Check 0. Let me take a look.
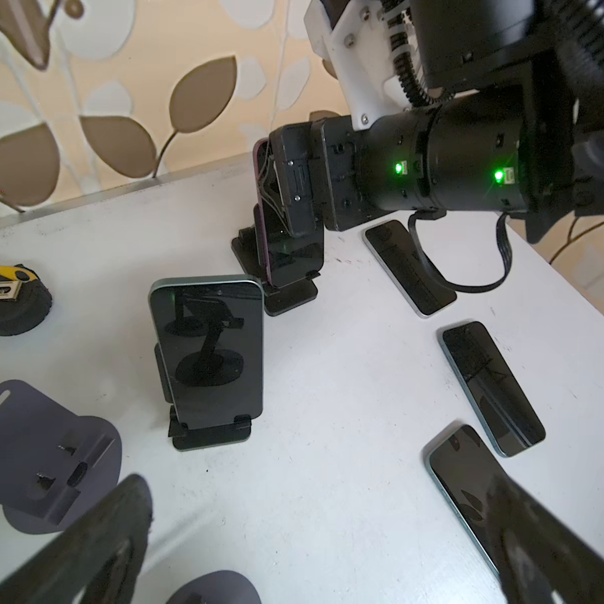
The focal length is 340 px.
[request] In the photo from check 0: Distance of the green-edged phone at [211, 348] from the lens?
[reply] Approx. 24.4cm.
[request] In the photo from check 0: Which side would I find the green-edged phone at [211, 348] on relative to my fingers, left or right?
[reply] Left.
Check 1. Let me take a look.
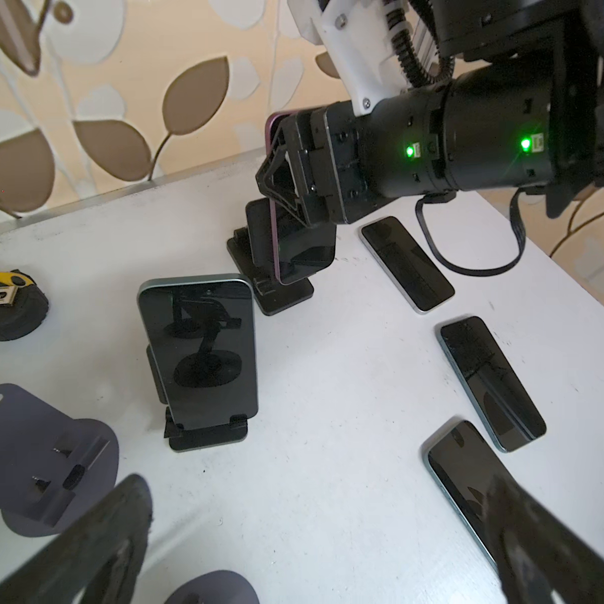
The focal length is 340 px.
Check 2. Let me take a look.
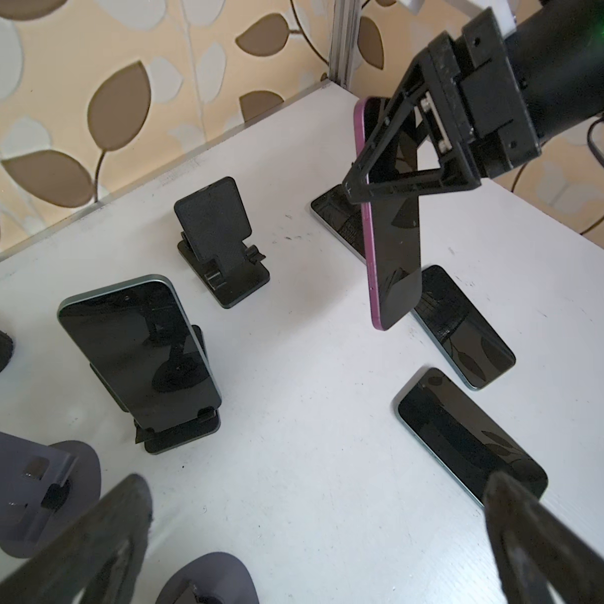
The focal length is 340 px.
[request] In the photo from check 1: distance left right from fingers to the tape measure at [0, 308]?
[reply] 29.3cm left.
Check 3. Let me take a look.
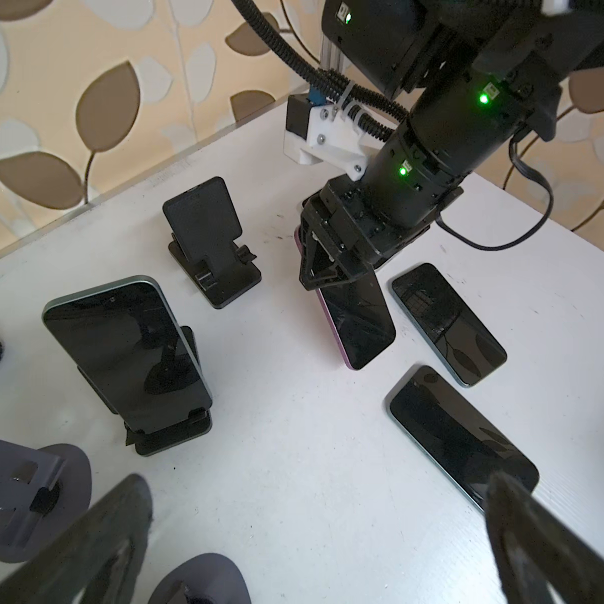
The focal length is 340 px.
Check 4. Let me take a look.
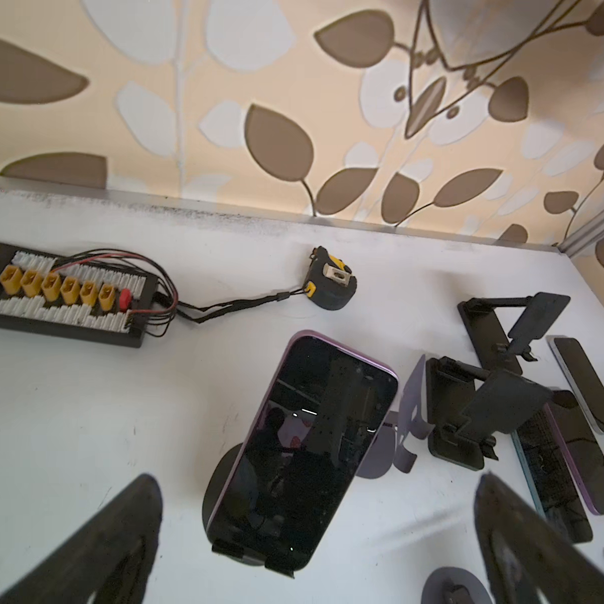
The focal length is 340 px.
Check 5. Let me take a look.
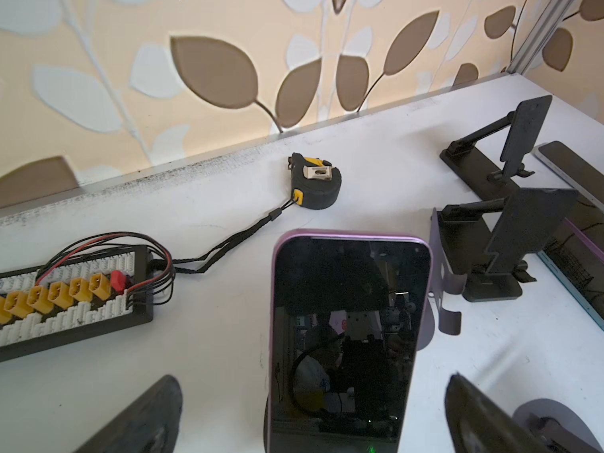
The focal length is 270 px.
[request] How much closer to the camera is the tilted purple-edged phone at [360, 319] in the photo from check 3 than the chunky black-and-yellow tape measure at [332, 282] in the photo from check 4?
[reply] 5.6cm.
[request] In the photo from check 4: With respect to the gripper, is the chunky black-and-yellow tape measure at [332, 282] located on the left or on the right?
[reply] Right.
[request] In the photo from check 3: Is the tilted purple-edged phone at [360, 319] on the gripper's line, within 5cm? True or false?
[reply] False.
